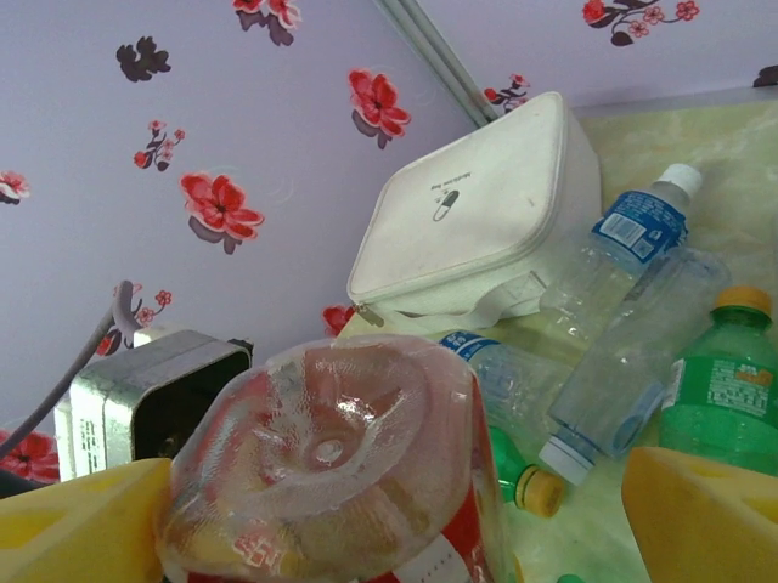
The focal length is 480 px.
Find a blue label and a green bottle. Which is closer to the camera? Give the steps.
Blue label: pixel (644, 224), depth: about 35.7 cm
Green bottle: pixel (720, 409), depth: about 25.0 cm
Depths: 25.0 < 35.7
Closer: green bottle
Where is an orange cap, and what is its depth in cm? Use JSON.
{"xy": [747, 296], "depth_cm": 29.1}
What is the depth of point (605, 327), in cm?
34.6
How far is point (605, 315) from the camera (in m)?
0.355
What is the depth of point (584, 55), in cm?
55.2
